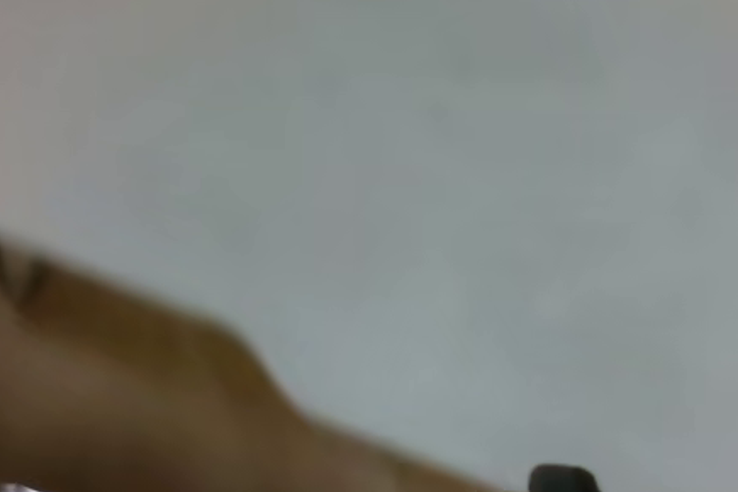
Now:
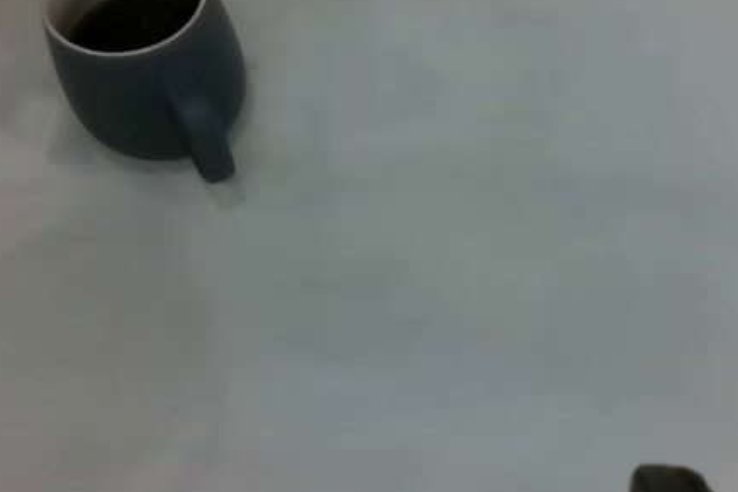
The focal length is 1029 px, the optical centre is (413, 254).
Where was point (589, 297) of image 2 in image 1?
out of view
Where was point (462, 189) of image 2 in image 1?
[653, 9]
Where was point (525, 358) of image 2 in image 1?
[671, 211]
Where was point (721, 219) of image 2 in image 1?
out of view
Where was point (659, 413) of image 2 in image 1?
out of view
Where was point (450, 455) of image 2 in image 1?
[572, 291]
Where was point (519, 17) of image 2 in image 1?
out of view
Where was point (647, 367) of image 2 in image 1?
out of view
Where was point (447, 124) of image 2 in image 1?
out of view
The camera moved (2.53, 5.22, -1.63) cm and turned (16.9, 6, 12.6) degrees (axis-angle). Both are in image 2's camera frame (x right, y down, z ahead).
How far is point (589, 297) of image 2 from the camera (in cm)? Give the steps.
Same point in image 1: out of view, so can't triangulate
Depth by eye ~ 52.8 cm
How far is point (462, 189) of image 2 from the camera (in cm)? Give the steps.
Same point in image 1: (653, 9)
Lens distortion: small
Without the rotation = (653, 9) rotated by (-16.9, -6, -12.6) degrees = (513, 284)
Shift in y = 284 - 189 = 95 px
Pixels from centre = 284 - 254 = 30 px
Depth = (focal length * move down - pixels from centre * move ahead) / shift = (1029 * 5.22 - 30 * (-1.63)) / 95 = (5371.38 - (-48.9)) / 95 = 5420.28 / 95 = 57.1 cm
